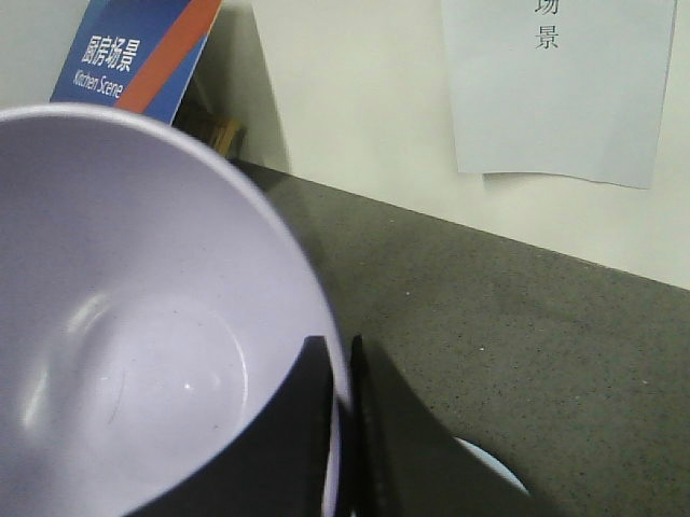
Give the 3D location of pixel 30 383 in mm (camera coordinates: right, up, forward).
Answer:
(-90, -41, 155)

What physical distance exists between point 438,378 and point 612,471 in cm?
17.0

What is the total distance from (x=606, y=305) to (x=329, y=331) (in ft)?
1.789

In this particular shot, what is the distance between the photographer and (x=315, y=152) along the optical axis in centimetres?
90.8

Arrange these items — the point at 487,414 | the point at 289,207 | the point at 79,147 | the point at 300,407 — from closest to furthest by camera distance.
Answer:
the point at 300,407, the point at 79,147, the point at 487,414, the point at 289,207

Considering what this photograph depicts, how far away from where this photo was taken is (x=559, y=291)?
24.21 inches

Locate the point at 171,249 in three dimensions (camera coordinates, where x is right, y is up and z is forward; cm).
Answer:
(-5.0, -0.3, 15.4)

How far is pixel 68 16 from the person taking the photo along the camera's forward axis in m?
1.102

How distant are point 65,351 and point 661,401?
49.1 centimetres

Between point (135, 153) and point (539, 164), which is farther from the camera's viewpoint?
point (539, 164)

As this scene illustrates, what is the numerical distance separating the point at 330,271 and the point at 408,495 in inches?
26.60

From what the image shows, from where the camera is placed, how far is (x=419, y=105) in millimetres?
695

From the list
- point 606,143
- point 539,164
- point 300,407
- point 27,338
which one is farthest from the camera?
point 539,164

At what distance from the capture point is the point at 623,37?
0.478m

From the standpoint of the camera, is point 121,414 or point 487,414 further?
point 487,414

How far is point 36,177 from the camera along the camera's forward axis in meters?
0.136

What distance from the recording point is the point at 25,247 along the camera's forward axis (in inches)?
5.83

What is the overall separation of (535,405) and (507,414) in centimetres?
2.7

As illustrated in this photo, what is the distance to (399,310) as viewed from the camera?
644 millimetres

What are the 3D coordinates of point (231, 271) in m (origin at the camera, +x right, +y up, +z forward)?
(-0.032, -0.009, 0.151)

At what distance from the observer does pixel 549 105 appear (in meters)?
0.556

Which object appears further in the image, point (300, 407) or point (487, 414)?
point (487, 414)
